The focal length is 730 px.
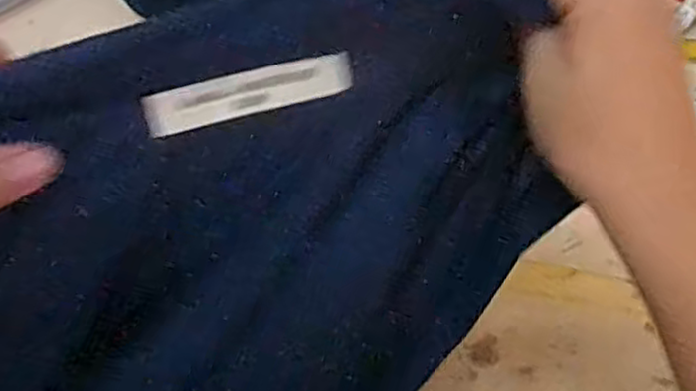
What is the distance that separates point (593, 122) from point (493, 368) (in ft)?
0.818

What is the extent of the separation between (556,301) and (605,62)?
27.3 centimetres

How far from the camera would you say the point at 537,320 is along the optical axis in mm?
474

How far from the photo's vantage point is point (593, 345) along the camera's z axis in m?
0.467

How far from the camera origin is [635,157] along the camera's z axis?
9.59 inches

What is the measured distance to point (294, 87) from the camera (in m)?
0.266

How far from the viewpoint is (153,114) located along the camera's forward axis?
10.01 inches

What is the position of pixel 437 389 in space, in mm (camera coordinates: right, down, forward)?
(56, 119, 457)

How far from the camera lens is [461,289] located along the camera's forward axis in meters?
0.342

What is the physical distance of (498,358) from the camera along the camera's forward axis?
460 millimetres

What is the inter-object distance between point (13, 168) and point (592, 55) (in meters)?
0.187

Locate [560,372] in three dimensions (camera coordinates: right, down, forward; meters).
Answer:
(0.133, 0.110, 0.458)

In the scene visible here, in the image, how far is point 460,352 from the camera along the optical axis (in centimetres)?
46.6

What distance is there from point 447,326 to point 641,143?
14.3cm

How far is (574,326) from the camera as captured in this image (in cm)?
47.3

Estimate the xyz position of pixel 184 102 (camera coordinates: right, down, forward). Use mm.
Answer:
(-56, -32, 256)
